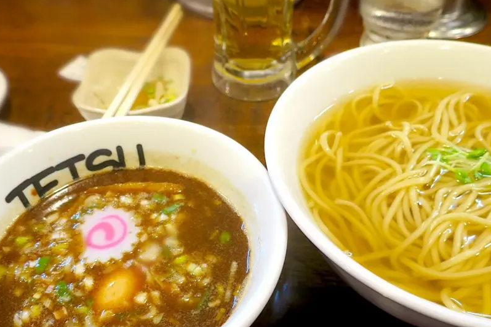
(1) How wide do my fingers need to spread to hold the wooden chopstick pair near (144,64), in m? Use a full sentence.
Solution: The estimated width of the wooden chopstick pair near (144,64) is 0.012 metres.
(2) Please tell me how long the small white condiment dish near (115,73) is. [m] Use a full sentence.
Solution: The length of the small white condiment dish near (115,73) is about 0.092 metres.
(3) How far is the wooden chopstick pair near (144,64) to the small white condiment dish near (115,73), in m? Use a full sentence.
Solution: Between the wooden chopstick pair near (144,64) and the small white condiment dish near (115,73), the distance is 0.055 metres.
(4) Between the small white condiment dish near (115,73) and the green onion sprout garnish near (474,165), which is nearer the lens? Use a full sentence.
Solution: Between the green onion sprout garnish near (474,165) and the small white condiment dish near (115,73), the one more in the foreground is the green onion sprout garnish.
